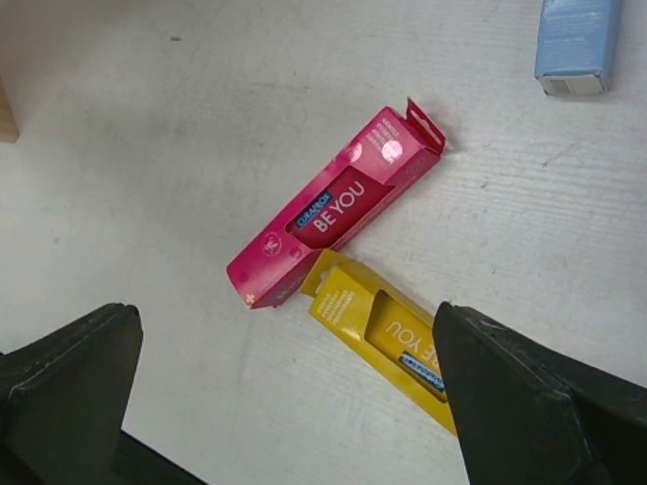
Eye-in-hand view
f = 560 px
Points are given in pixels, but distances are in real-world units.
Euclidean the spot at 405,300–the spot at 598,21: 18 cm.
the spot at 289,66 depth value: 42 cm.
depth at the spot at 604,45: 28 cm.
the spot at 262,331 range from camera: 42 cm.
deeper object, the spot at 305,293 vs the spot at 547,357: The spot at 305,293.
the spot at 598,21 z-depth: 28 cm.
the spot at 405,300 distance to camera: 35 cm.
